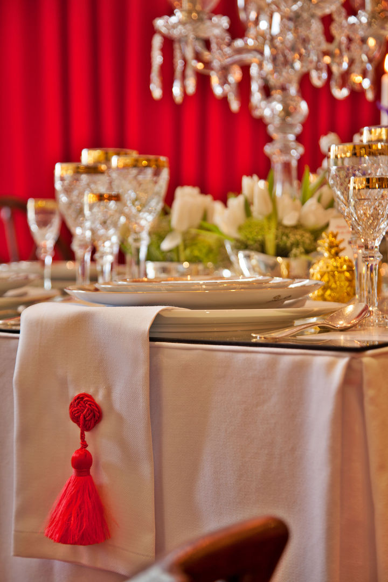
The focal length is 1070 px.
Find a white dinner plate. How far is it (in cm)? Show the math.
Location: (200, 296)
Opposite edges: (70, 295), (321, 284)
Size in pixels = √((321 − 70)² + (295 − 284)²) = 251 px
Actual size ≈ 26.8 cm
Distance = focal length × actual size / size in pixels = 1070 × 26.8 / 251 = 114.2 cm
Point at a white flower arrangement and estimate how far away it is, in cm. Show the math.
Location: (248, 220)
Opposite edges: (165, 235), (334, 209)
Size in pixels = √((334 − 165)² + (235 − 209)²) = 171 px
Actual size ≈ 26.5 cm
Distance = focal length × actual size / size in pixels = 1070 × 26.5 / 171 = 165.8 cm
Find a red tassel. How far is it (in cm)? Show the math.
Location: (79, 488)
Opposite edges: (75, 544), (86, 394)
Size in pixels = √((86 − 75)² + (544 − 394)²) = 150 px
Actual size ≈ 15.5 cm
Distance = focal length × actual size / size in pixels = 1070 × 15.5 / 150 = 110.6 cm
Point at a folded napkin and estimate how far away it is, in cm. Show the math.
Location: (113, 441)
Opposite edges: (81, 305), (90, 564)
Size in pixels = √((90 − 81)² + (564 − 305)²) = 259 px
Actual size ≈ 26.9 cm
Distance = focal length × actual size / size in pixels = 1070 × 26.9 / 259 = 111.1 cm
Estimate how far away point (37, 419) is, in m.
1.135
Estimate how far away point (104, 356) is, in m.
1.101
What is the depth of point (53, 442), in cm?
113.4
